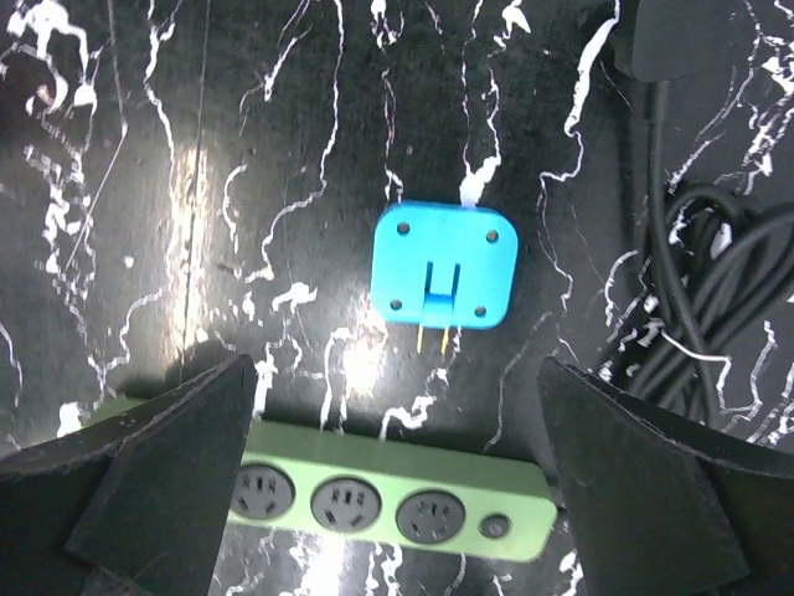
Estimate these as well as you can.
If this photo were flipped left-to-right, on which side would the plug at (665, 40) appear, left or right?
[A] left
[B] right
[A] left
If the camera rolled a full turn around its lens axis, which side of the image would the plug be on, left or right?
[A] left
[B] right
[B] right
